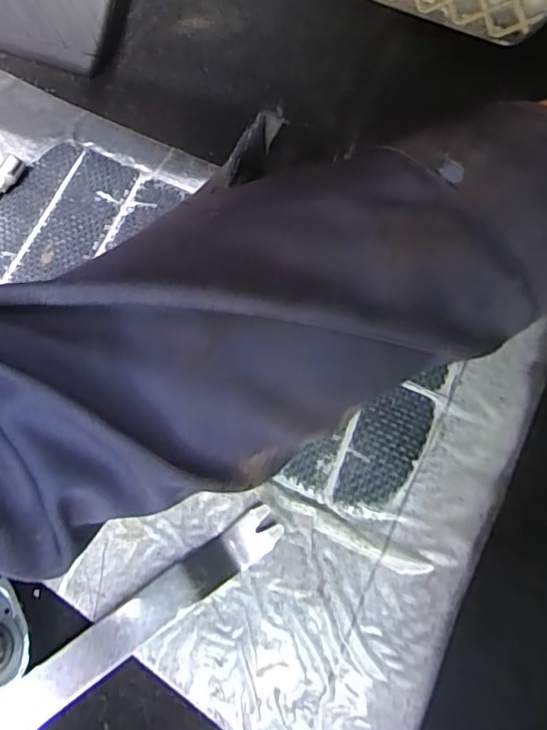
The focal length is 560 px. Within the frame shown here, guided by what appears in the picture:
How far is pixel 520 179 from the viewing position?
0.684ft

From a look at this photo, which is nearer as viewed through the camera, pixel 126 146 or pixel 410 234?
pixel 410 234

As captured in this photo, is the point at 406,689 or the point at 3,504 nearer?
the point at 3,504

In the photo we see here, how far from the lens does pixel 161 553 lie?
0.344 m

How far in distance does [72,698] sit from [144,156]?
13.15 inches

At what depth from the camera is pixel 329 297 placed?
7.62 inches

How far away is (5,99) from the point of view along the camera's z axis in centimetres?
38.5

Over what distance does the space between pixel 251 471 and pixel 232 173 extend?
121 mm

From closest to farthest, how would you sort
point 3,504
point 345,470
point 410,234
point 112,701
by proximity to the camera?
point 3,504 → point 410,234 → point 112,701 → point 345,470

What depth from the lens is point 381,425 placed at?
1.257 ft

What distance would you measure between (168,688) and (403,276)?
9.83 inches

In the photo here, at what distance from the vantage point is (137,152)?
393 millimetres

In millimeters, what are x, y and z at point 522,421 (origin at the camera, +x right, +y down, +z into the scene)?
(139, 25, 396)

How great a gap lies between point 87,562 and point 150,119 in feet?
1.017

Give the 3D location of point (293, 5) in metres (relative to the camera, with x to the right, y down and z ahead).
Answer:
(0.015, -0.268, 0.387)

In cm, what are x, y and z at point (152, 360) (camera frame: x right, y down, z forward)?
(-4.3, -0.4, 19.3)

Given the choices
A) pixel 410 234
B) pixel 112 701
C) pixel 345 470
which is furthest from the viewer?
pixel 345 470

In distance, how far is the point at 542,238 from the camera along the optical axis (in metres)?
0.207

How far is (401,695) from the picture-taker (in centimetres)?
33.6

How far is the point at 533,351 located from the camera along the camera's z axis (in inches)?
16.07

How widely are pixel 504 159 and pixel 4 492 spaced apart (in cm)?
20.4

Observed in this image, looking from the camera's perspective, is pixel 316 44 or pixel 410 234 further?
pixel 316 44

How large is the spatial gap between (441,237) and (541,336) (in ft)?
0.771
